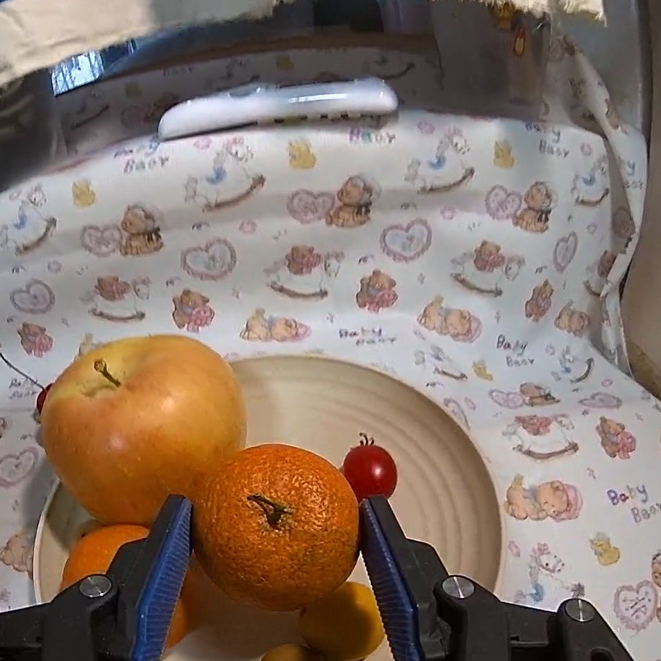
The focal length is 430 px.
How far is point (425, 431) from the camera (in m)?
0.194
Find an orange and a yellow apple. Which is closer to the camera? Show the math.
Orange: pixel (274, 519), depth ≈ 10.5 cm
Yellow apple: pixel (139, 416), depth ≈ 13.6 cm
Depths: 10.5 < 13.6
Answer: orange
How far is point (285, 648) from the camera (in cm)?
12.3
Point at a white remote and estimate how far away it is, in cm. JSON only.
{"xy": [255, 103], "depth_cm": 19.9}
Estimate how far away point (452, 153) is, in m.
0.214
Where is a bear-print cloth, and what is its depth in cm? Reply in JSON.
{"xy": [455, 256], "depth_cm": 26.7}
